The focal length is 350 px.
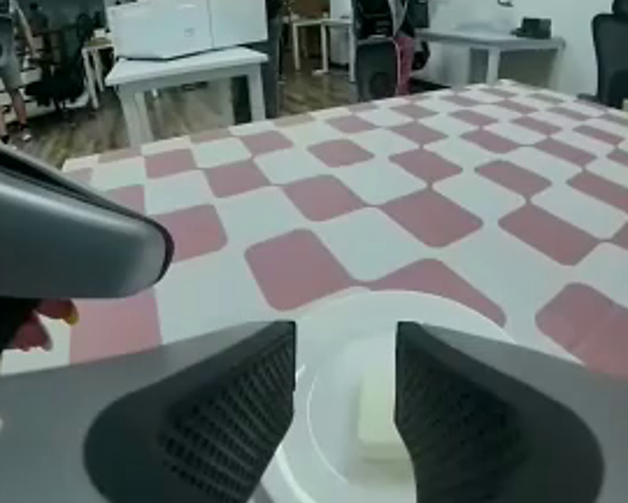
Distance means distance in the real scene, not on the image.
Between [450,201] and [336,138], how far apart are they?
0.216 meters

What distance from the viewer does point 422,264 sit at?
0.890 feet

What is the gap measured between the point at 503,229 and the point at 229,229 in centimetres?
25.0

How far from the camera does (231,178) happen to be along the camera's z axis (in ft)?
1.324

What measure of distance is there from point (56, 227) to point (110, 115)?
4.286 meters

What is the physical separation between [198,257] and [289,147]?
231 mm

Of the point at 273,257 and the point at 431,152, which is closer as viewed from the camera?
the point at 273,257

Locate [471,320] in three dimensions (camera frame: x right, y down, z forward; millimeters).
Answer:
(97, 46, 214)

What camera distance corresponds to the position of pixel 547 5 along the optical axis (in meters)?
1.932

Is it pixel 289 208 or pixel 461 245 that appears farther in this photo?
pixel 289 208

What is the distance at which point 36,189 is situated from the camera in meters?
0.090

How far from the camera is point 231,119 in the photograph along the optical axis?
6.964ft

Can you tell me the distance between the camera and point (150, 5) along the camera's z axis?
110.7cm

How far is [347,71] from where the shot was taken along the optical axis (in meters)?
4.344

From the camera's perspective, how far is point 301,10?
4413 millimetres

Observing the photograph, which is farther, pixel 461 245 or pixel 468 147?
pixel 468 147

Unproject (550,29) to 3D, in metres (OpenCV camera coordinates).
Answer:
(1.700, -1.510, 1.840)

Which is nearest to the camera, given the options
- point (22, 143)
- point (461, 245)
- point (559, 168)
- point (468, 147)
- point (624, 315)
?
point (624, 315)

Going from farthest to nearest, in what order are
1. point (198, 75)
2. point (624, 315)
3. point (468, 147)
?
point (198, 75)
point (468, 147)
point (624, 315)

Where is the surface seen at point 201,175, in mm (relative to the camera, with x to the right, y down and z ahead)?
(-137, -87, 410)

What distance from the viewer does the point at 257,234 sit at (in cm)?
31.6

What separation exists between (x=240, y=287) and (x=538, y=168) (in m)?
0.370

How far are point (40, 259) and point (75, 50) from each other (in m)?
5.137
